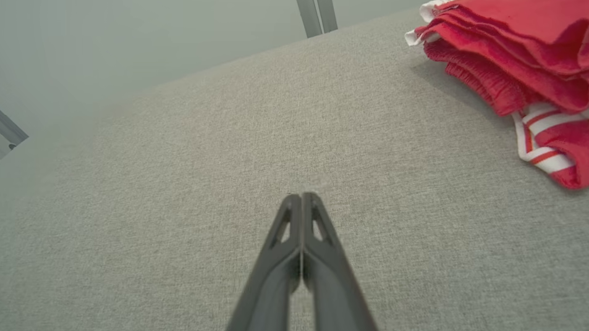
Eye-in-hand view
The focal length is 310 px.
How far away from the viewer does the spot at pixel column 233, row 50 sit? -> It's about 76.9 cm away.
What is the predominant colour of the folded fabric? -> The folded fabric is predominantly red.
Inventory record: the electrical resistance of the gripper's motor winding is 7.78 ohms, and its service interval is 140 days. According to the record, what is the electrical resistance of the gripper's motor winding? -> 7.78 ohms
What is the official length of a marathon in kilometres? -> 42.195 kilometres
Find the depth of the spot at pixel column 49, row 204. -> 32.0 cm.
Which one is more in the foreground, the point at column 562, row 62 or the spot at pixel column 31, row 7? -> The point at column 562, row 62 is nearer.
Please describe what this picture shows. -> A dark two-fingered gripper points across a plain fabric-like surface towards a pile of folded cloth at the upper right.
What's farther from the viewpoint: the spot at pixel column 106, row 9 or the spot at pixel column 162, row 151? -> Farther: the spot at pixel column 106, row 9
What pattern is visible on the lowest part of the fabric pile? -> It has red and white stripes.
